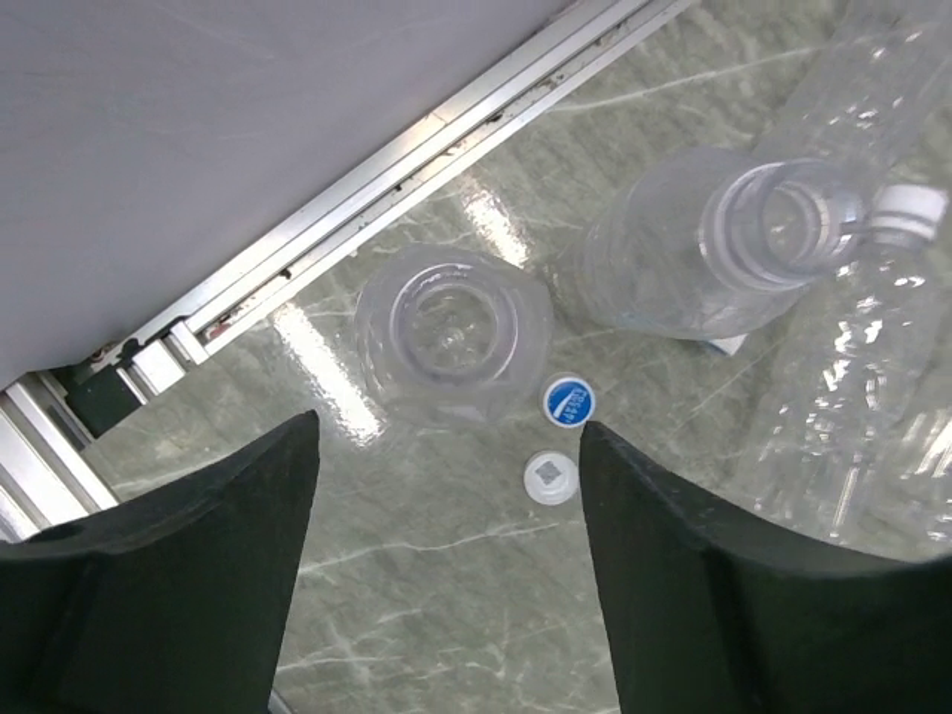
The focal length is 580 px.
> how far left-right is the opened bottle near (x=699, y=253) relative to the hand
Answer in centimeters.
Looks like 6.3 centimeters right.
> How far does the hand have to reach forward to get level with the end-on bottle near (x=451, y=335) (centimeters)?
14.2 centimeters ahead.
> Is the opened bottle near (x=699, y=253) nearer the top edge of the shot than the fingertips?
Yes.
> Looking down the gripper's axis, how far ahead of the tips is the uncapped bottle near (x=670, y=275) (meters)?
About 0.044 meters, forward only.
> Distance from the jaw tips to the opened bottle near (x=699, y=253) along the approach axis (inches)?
The opened bottle near (x=699, y=253) is 1.4 inches ahead.
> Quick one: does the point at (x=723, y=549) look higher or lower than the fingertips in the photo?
The point at (x=723, y=549) is lower in the photo.
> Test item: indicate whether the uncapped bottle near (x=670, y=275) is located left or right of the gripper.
Hmm, right.
